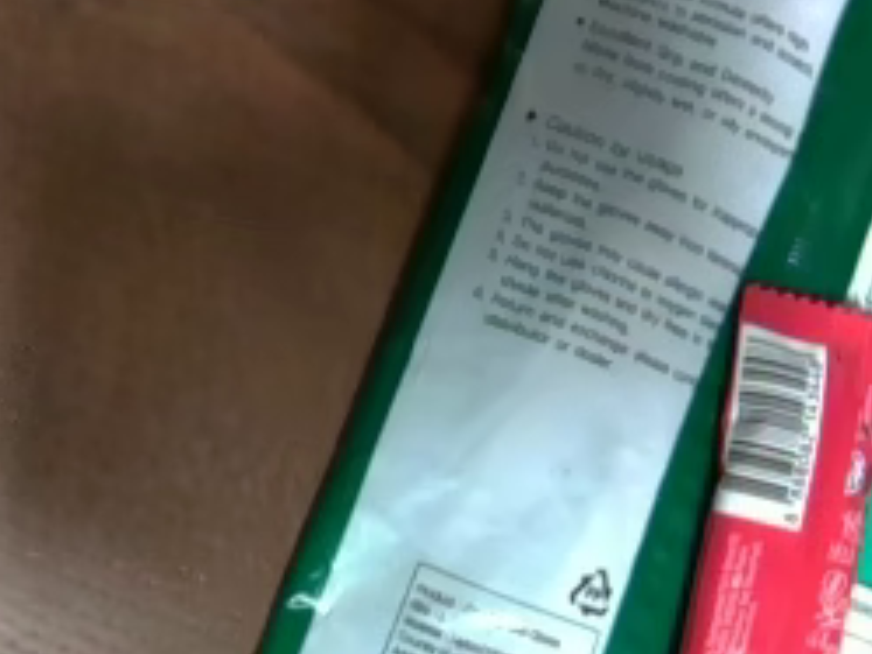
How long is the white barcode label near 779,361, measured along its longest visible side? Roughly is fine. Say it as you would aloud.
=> three centimetres
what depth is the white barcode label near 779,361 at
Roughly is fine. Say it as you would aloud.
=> nineteen centimetres
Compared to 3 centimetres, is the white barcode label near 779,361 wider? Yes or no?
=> no
